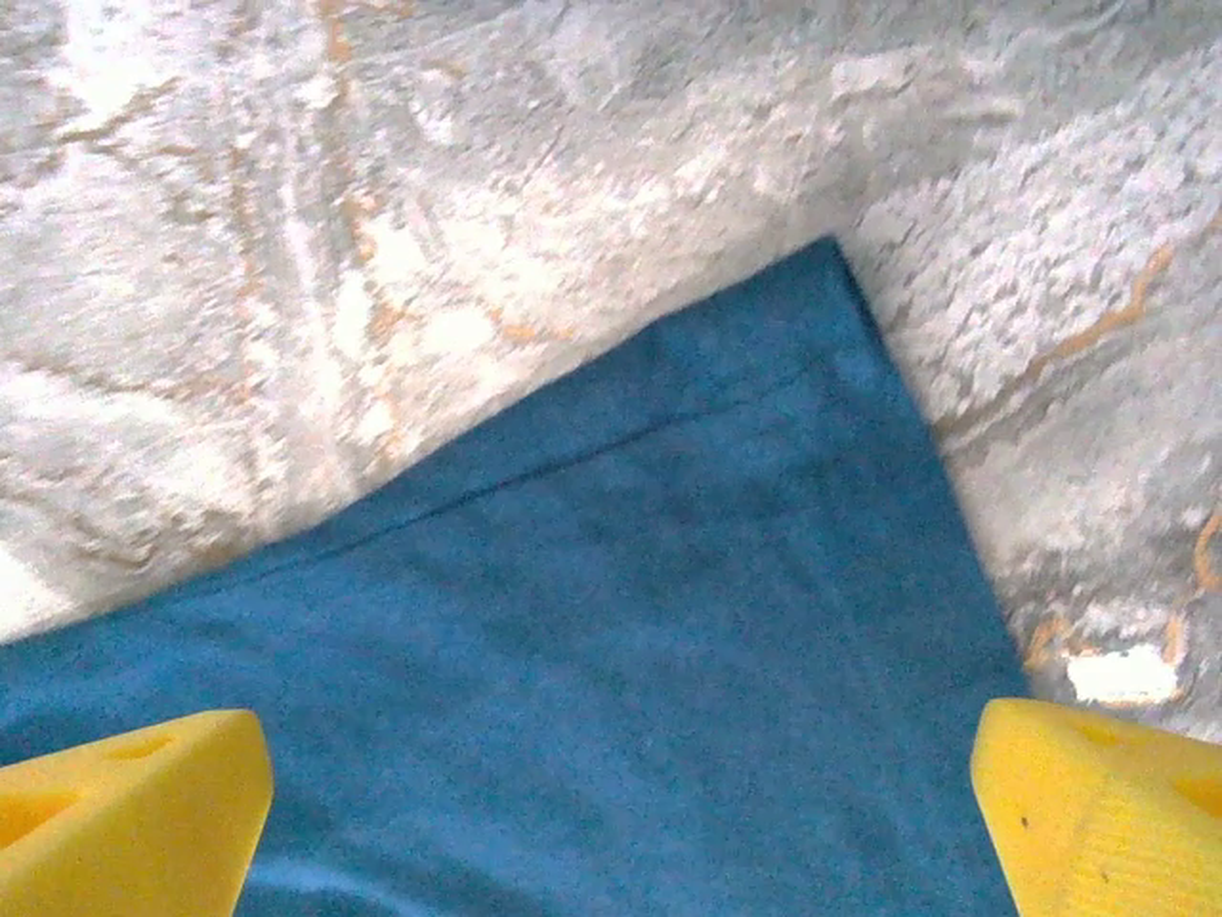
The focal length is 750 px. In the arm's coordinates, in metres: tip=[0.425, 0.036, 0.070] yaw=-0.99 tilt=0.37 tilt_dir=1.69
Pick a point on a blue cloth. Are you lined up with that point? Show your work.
Blue cloth: at (659, 650)
Spot straight below the gripper: (710, 574)
Gap right in the image ≈ -0.011 m
Gap up in the image ≈ -0.018 m
Image right, in the arm's axes = (cos(yaw), sin(yaw)) = (cos(-0.99), sin(-0.99)) = (0.549, -0.836)
Image up, in the arm's axes = (-sin(yaw), cos(yaw)) = (0.836, 0.549)
Move = gap right × image right + gap up × image up = -0.011 × (0.549, -0.836) + (-0.018) × (0.836, 0.549) = (-0.021, -0.001) m
New position = tip + move = (0.425, 0.036) + (-0.021, -0.001) = (0.404, 0.035) m
Distance to move = √((-0.021)² + (-0.001)²) = 0.021 m
Lined up (within 0.02 m)? 0.021 ≥ 0.02, so no
